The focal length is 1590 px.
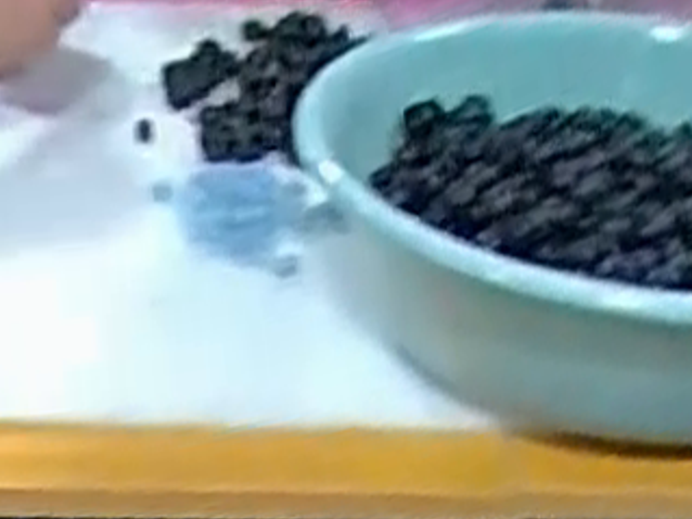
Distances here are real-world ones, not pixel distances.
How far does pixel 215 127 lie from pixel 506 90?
0.849 feet

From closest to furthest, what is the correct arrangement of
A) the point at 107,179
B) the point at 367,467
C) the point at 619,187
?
the point at 367,467
the point at 619,187
the point at 107,179

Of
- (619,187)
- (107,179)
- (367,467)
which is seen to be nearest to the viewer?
(367,467)

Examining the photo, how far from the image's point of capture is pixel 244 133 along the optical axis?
104.4 centimetres

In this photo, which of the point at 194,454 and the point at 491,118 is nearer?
the point at 194,454

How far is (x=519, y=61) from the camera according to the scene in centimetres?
82.1

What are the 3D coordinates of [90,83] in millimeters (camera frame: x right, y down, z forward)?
(-175, -121, 1094)

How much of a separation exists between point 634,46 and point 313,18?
15.27 inches

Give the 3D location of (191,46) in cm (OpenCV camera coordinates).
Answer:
(-10.5, -14.5, 108.8)

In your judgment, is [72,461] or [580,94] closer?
[72,461]

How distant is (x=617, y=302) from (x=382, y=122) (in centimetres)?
30.1

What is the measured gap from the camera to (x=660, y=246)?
68.8cm

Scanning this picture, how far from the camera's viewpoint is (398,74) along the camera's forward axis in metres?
0.828

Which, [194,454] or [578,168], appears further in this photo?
[578,168]

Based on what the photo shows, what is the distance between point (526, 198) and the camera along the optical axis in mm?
752

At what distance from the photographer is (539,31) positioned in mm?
827

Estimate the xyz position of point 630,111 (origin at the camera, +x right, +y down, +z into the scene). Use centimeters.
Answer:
(14.9, -7.7, 82.9)

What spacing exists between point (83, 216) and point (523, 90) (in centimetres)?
32.2

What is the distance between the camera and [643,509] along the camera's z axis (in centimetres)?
66.8

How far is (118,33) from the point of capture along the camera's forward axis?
1.082 meters

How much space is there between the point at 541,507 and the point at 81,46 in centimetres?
62.3

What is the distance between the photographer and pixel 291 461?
2.182 ft
